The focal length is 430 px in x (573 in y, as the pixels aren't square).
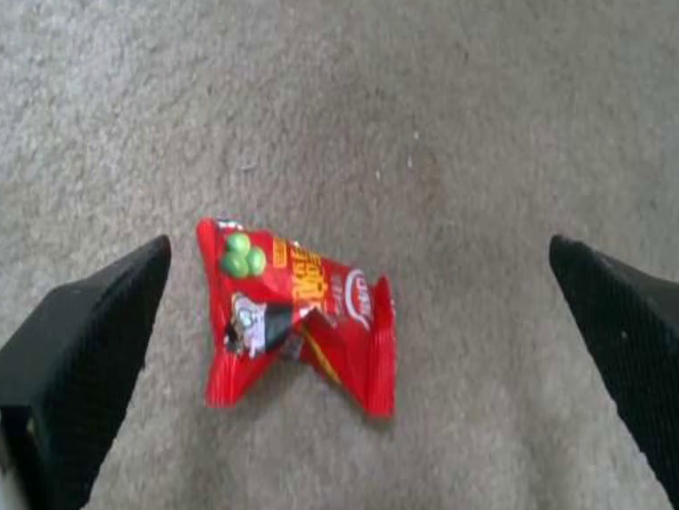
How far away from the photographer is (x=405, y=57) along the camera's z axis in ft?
0.609

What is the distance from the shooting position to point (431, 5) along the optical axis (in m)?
0.191

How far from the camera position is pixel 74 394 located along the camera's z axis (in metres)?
0.074

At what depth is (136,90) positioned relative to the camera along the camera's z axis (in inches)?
6.63

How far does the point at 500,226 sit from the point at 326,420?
3.58 inches

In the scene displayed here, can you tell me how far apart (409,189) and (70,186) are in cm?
13.2

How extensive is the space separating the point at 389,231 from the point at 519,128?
6.9cm

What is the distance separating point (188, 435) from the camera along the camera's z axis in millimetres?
150

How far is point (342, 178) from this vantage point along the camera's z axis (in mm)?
173

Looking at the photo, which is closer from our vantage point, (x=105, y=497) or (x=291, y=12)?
(x=105, y=497)

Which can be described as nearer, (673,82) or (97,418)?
(97,418)

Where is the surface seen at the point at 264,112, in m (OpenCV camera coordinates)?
(-0.031, -0.044, 0.173)

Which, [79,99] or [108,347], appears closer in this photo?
[108,347]

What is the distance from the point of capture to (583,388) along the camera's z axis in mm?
171

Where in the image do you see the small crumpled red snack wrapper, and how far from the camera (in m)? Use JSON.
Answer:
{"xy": [299, 320], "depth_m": 0.138}

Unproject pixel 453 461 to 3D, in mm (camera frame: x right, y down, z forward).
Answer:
(41, 56, 160)

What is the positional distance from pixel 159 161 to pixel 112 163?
18 millimetres

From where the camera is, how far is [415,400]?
16.2cm
